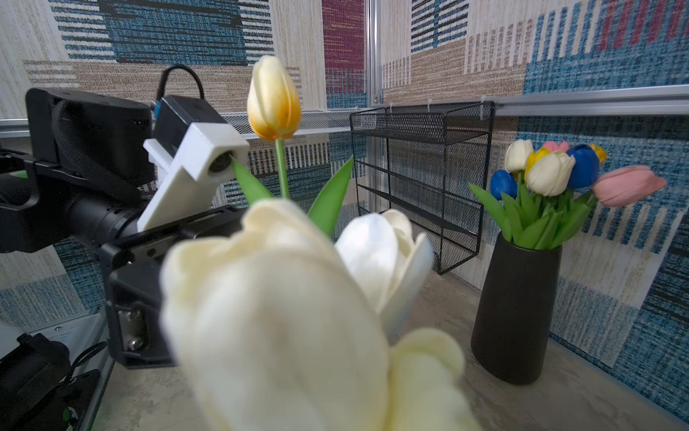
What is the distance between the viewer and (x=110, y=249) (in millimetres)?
144

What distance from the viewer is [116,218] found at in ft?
0.604

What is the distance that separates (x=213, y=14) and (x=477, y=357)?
0.839 m

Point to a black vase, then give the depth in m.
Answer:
[517,310], 0.339 m

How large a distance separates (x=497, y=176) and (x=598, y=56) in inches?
8.09

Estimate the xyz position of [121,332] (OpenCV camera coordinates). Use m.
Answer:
(-0.123, 0.063, 0.136)

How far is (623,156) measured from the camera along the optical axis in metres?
0.346

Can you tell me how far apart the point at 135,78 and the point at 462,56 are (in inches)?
27.23

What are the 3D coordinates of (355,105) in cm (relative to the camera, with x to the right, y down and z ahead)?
(4.8, -31.8, 76.8)

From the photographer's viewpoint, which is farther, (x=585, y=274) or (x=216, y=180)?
(x=585, y=274)

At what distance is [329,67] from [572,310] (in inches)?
29.94

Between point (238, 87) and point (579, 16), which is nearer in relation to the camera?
point (579, 16)

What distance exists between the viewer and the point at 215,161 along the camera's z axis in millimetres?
153

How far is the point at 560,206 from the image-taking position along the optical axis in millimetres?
276

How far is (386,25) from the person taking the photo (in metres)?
0.671

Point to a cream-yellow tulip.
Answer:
(274,98)

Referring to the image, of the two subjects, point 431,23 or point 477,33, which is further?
point 431,23

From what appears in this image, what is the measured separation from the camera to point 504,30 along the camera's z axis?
43.1 centimetres

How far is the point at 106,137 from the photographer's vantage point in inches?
6.99
